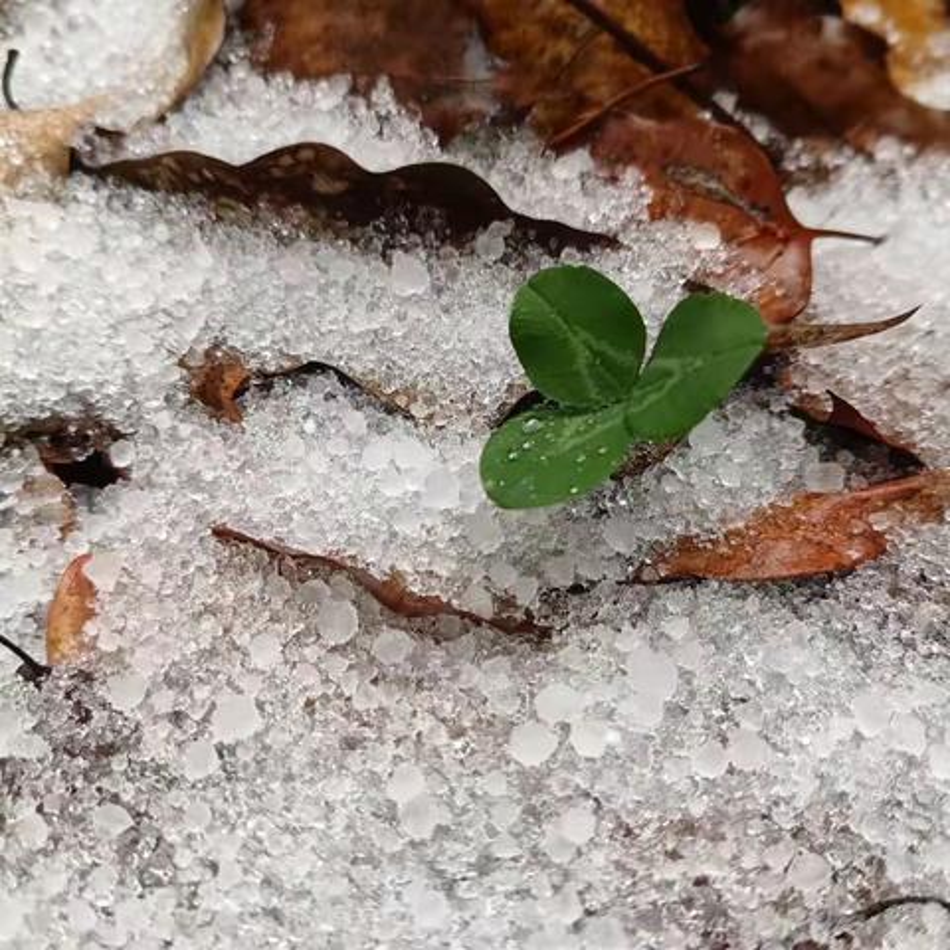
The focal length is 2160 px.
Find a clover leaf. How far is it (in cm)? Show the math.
Location: (608, 382)
Endpoints: (481, 464), (735, 299)
Size in pixels = sqrt((735 - 481)**2 + (464 - 299)**2) = 303 px
Actual size ~ 4.1 cm
Distance = focal length * actual size / size in pixels = 2160 * 4.1 / 303 = 29.2 cm
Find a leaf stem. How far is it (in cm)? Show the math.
Location: (846, 236)
Endpoints: (808, 230), (885, 240)
Size in pixels = sqrt((885 - 808)**2 + (240 - 230)**2) = 78 px
Actual size ~ 1.1 cm
Distance = focal length * actual size / size in pixels = 2160 * 1.1 / 78 = 30.5 cm
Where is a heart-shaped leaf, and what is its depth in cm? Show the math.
Location: (693, 365)
Endpoints: (638, 438), (743, 303)
Size in pixels = sqrt((743 - 638)**2 + (438 - 303)**2) = 171 px
Actual size ~ 2.3 cm
Distance = focal length * actual size / size in pixels = 2160 * 2.3 / 171 = 29.1 cm
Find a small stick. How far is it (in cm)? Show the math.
Location: (616, 103)
Endpoints: (547, 145), (705, 64)
Size in pixels = sqrt((705 - 547)**2 + (145 - 64)**2) = 178 px
Actual size ~ 2.6 cm
Distance = focal length * actual size / size in pixels = 2160 * 2.6 / 178 = 31.6 cm
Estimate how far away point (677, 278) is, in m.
0.31
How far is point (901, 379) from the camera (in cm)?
30.8
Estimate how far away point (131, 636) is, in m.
0.30
